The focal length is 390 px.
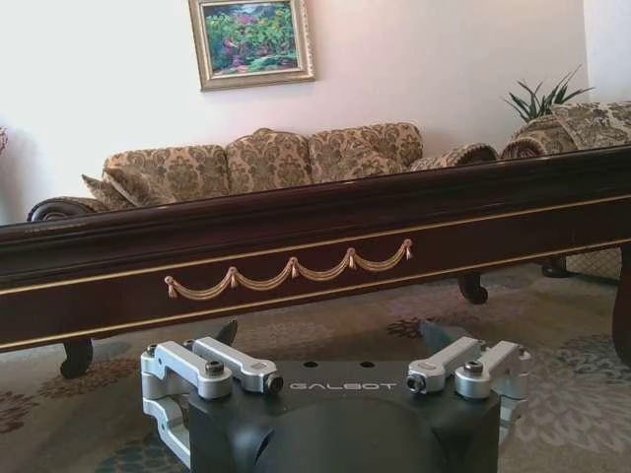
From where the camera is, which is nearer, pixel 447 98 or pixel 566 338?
pixel 566 338

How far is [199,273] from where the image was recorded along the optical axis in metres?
0.640

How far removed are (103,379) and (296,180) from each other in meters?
1.458

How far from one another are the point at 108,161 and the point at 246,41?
1174 mm

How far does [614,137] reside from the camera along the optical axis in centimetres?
143.0

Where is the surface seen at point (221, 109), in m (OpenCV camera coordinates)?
(-0.589, -0.862, 2.540)

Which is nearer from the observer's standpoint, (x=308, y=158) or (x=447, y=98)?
(x=308, y=158)

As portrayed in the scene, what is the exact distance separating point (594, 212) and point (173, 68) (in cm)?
249.8

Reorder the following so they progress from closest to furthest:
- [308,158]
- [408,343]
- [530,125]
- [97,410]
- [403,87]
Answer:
1. [97,410]
2. [408,343]
3. [530,125]
4. [308,158]
5. [403,87]

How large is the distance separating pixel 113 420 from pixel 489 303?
127.0 cm

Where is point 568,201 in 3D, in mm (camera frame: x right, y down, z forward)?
(489, -73, 723)

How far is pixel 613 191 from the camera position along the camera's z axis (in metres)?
0.735

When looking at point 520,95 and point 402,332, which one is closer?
point 402,332

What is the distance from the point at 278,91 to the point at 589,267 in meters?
2.032

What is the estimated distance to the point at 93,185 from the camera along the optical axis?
5.865 feet

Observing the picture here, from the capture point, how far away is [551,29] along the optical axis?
9.210 feet

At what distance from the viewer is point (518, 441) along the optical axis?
25.31 inches

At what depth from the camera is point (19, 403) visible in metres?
1.110

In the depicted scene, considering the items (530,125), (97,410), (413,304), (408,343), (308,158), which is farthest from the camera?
(308,158)

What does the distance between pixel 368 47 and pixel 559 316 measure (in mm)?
2162

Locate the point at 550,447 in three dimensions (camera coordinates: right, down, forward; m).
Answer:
(0.404, 0.350, 0.641)

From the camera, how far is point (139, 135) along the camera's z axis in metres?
2.480

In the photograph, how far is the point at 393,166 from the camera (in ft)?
7.368
